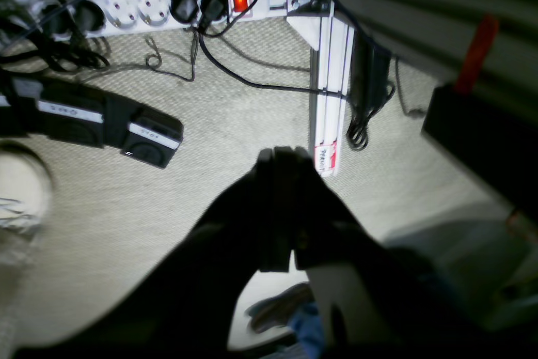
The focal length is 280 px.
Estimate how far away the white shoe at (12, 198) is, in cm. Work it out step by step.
True size ≈ 15.7 cm
Edge pixels: (3, 228), (28, 153)
Apparent size = √((28 − 3)² + (228 − 153)²) = 79 px
Depth = focal length × true size ÷ apparent size = 280 × 15.7 ÷ 79 = 55.6 cm
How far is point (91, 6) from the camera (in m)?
0.35
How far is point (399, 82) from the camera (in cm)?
65.5
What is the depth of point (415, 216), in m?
1.03
